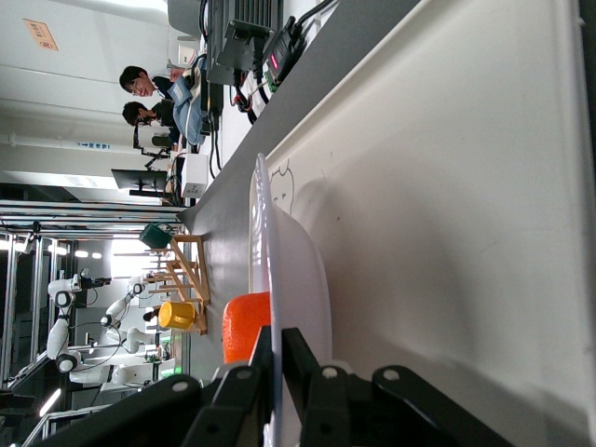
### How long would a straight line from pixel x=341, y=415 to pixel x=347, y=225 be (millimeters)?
They're about 152 mm apart.

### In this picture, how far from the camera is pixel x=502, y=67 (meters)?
Its depth is about 0.131 m.

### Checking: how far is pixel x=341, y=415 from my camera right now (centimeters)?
It's about 9.1 cm away.

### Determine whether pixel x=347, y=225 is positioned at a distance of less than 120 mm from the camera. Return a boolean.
False

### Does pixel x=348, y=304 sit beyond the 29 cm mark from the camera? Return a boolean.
False

